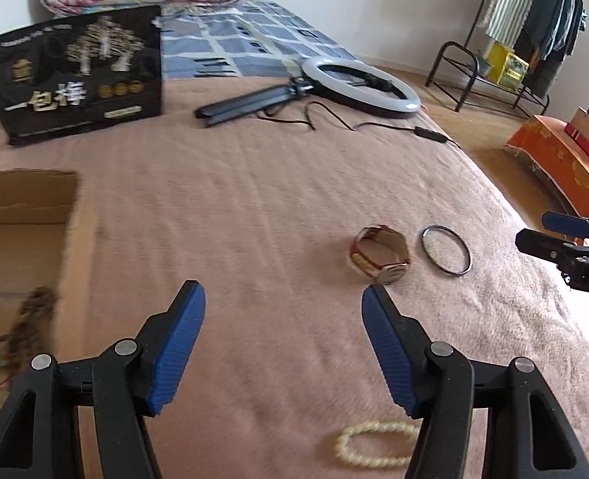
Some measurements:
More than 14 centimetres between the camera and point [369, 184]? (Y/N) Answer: Y
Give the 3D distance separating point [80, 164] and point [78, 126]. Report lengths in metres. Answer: Estimated: 0.071 metres.
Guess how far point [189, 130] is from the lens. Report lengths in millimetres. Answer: Maybe 350 millimetres.
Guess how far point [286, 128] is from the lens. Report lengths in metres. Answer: Estimated at 0.395 metres.
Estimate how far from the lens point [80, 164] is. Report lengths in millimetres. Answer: The depth is 275 millimetres.
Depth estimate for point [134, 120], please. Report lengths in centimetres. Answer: 34.1 centimetres or so.
